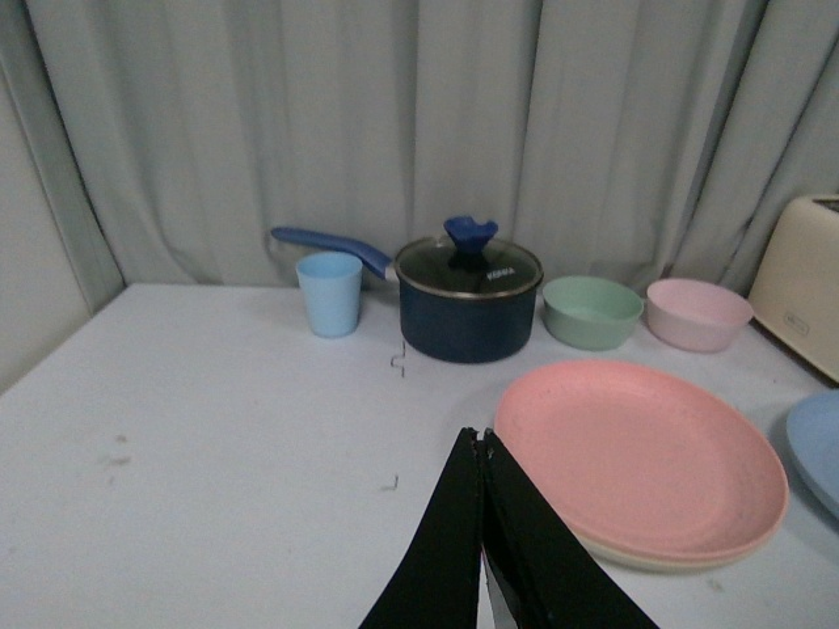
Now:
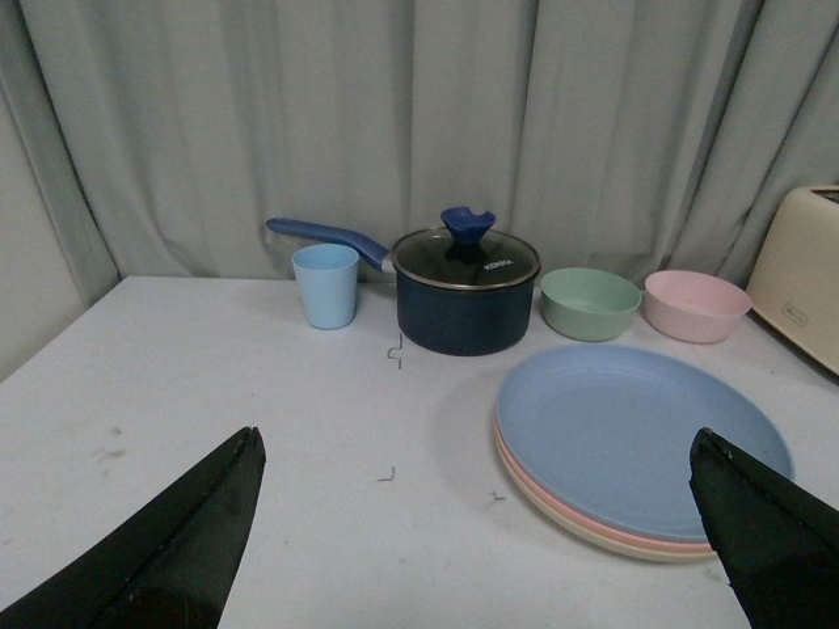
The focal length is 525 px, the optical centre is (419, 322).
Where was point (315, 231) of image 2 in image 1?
[319, 239]
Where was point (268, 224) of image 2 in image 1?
[272, 232]
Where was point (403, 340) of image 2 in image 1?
[405, 347]
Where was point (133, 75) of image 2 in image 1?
[140, 86]
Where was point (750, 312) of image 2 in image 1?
[752, 321]
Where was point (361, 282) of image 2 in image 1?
[364, 290]
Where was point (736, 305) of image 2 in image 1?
[738, 314]
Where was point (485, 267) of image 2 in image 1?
[488, 276]
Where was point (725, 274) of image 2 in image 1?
[727, 283]
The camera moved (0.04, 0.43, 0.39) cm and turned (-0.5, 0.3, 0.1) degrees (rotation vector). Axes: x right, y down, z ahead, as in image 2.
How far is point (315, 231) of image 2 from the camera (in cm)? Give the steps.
In image 1: (319, 239)
Lens distortion: small
Corrected for the turn = (319, 239) rotated by (0.5, -0.3, -0.1) degrees = (316, 234)
Parallax in y = 234 − 231 = 3 px, too small to triangulate
Depth ≈ 64.4 cm
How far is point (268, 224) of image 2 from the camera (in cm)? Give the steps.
In image 1: (272, 232)
Lens distortion: small
Corrected for the turn = (272, 232) rotated by (0.5, -0.3, -0.1) degrees = (269, 227)
Parallax in y = 227 − 224 = 3 px, too small to triangulate
Depth ≈ 66.0 cm
